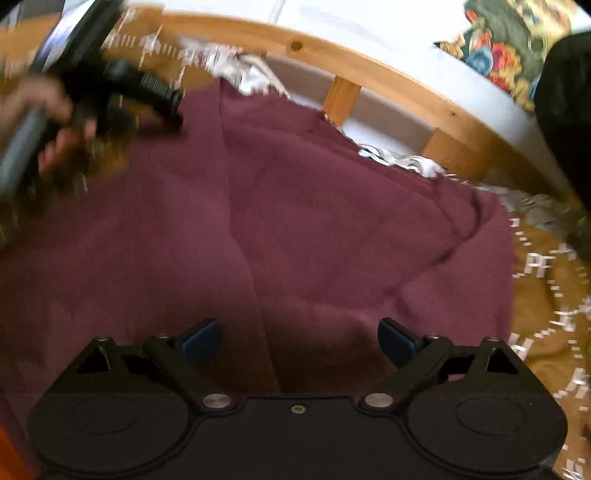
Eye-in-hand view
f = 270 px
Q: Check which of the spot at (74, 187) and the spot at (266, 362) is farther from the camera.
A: the spot at (74, 187)
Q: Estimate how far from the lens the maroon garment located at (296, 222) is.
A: 24.7 centimeters
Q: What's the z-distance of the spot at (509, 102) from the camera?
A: 34.3 centimeters
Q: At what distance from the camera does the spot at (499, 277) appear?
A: 21.8 centimeters
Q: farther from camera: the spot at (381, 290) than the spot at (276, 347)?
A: yes
